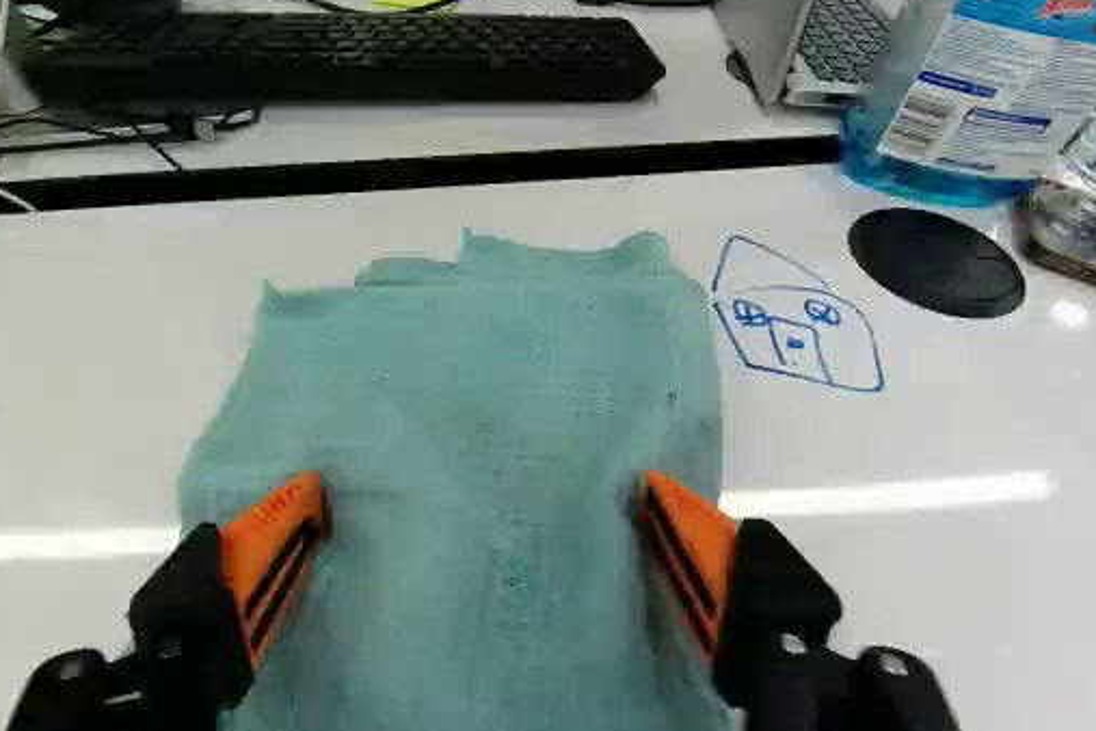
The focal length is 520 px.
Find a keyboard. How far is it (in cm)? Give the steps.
Location: (202, 57)
Edge pixels: (31, 58), (658, 58)
Size in the image = 658 - 31 = 627 px
Physical size ~ 44.1 cm
Distance from the camera = focal length * physical size / size in the image = 520 * 44.1 / 627 = 36.6 cm
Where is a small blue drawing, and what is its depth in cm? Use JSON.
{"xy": [792, 327], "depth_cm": 26.0}
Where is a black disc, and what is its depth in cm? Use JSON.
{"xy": [937, 262], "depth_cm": 28.2}
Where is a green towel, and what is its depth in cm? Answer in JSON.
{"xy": [480, 706], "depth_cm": 15.1}
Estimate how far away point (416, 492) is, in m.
0.187
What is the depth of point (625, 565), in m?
0.170
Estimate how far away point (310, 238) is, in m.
0.297
